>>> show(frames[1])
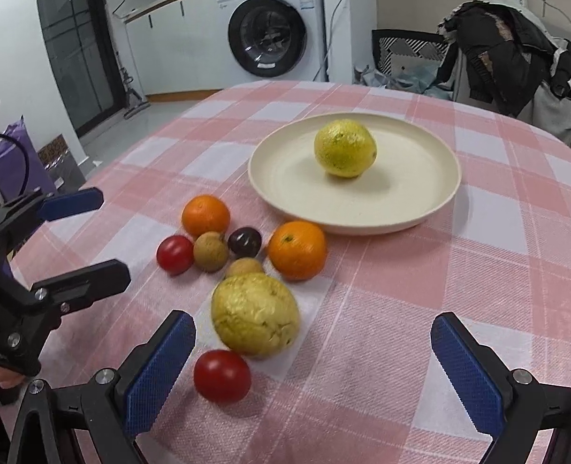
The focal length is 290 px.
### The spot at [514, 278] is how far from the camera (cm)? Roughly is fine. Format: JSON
{"answer_cm": 16}

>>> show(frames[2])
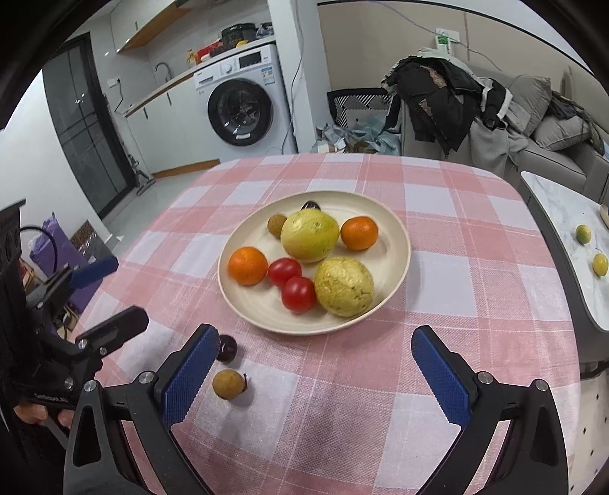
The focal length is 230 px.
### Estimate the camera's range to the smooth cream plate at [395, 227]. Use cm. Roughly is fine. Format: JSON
{"answer_cm": 24}

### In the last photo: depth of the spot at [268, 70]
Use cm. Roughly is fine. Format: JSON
{"answer_cm": 93}

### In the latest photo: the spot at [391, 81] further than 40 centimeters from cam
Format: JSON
{"answer": true}

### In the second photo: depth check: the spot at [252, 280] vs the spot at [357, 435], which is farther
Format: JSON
{"answer": "spot at [252, 280]"}

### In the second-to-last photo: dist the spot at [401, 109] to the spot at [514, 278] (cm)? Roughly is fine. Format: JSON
{"answer_cm": 31}

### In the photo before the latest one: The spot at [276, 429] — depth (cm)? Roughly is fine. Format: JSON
{"answer_cm": 13}

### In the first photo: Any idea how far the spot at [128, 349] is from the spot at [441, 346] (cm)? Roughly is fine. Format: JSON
{"answer_cm": 20}

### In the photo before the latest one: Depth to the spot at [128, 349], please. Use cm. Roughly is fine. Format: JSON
{"answer_cm": 17}

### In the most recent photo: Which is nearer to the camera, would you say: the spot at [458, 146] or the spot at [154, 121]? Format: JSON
{"answer": "spot at [458, 146]"}

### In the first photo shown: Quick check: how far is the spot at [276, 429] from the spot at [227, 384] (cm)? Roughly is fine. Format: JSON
{"answer_cm": 4}

